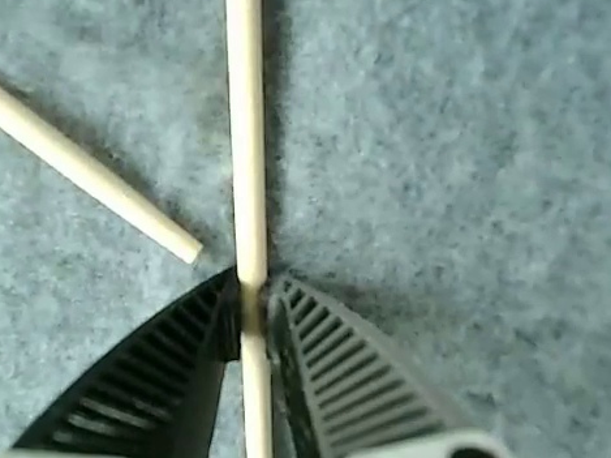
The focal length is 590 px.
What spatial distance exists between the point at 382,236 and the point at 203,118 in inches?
1.65

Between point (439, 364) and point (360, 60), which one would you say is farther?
point (439, 364)

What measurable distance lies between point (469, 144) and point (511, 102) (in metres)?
0.010

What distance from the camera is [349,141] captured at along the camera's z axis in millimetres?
110

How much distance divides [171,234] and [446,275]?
55mm

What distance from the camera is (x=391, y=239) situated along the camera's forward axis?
11.8cm

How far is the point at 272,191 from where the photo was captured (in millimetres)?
115

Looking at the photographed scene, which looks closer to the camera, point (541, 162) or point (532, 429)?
point (541, 162)

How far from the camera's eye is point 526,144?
0.108m

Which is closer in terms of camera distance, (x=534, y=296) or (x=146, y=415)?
(x=146, y=415)

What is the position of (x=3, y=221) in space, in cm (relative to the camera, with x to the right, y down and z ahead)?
(-6.0, -0.2, 11.5)

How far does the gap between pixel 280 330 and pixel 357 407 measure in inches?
1.03

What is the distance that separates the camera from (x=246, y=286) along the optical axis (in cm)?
12.0

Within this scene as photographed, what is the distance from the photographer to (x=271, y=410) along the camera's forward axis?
0.139 m

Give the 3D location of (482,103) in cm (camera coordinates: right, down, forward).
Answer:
(3.2, -2.2, 10.6)

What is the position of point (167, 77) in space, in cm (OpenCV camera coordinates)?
(-2.5, -2.7, 10.5)

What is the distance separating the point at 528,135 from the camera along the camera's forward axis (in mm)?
108

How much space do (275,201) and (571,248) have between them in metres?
0.058

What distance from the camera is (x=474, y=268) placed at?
11.9 cm

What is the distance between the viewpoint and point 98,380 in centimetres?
9.4

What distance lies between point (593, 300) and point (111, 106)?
0.331ft
